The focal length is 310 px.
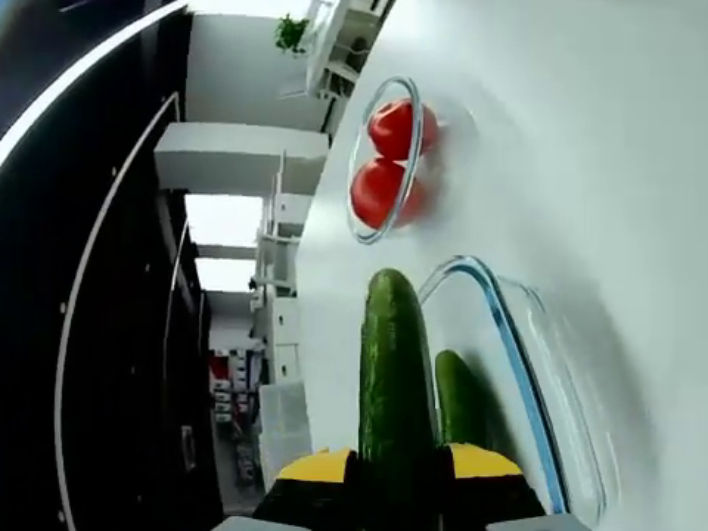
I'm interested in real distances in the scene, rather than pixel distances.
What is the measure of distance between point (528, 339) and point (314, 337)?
26.67 inches

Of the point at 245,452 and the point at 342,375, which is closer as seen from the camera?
the point at 342,375

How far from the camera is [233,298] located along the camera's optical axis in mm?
6685

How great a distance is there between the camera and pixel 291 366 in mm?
2179

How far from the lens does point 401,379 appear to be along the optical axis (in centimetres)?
10.9

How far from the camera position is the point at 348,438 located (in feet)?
1.67

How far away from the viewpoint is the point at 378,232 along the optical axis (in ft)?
0.85

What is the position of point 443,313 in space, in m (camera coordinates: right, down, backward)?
(0.080, 0.043, -0.269)

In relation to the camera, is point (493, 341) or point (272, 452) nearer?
point (493, 341)

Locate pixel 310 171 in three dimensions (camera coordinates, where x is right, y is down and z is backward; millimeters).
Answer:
(-608, -1266, -4071)

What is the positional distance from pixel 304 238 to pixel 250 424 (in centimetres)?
586.2

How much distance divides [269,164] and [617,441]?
441.0 centimetres

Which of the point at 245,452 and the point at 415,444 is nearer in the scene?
the point at 415,444

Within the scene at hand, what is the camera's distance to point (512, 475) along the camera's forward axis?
6.6cm

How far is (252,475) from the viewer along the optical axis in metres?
4.92

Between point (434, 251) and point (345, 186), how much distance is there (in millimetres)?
359

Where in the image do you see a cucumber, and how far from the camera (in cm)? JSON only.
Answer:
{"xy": [397, 424], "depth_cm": 9.6}

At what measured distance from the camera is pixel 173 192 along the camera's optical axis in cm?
480.2
